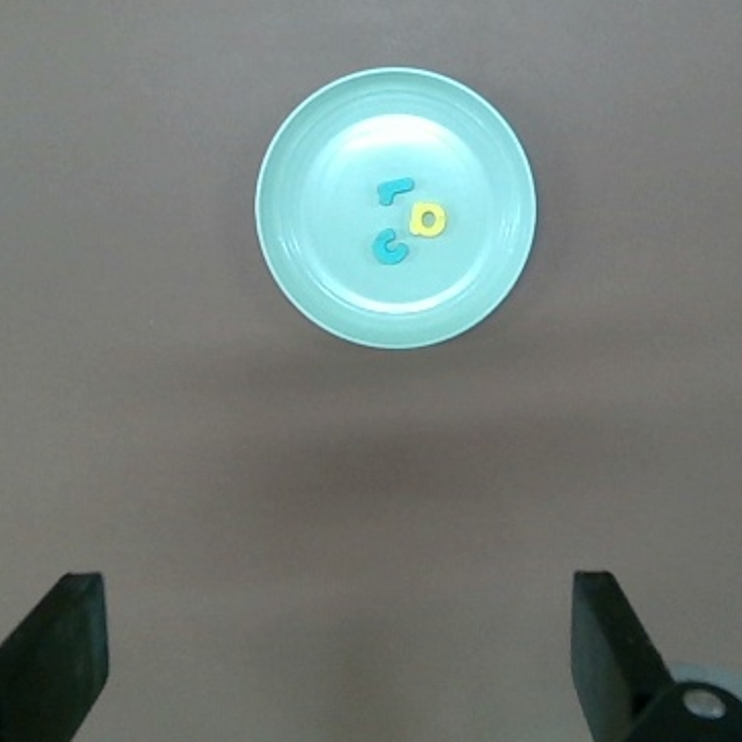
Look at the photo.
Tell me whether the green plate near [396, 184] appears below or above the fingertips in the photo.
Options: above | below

above

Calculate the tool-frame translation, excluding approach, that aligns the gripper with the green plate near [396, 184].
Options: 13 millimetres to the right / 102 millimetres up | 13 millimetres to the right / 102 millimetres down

13 millimetres to the right / 102 millimetres up

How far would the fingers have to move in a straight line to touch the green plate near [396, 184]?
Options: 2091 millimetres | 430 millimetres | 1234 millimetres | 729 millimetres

430 millimetres

